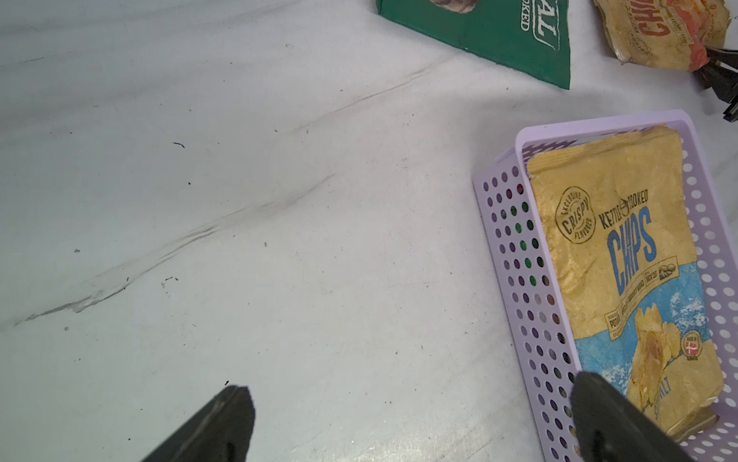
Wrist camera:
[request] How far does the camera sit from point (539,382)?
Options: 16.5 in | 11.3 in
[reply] 11.3 in
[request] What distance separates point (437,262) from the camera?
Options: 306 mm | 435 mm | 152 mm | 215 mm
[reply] 306 mm
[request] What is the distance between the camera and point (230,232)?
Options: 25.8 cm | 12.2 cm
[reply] 25.8 cm
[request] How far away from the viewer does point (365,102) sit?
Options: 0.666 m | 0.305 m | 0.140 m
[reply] 0.305 m
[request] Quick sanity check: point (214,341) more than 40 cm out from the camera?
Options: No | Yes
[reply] No
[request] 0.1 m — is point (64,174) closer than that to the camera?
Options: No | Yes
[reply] No
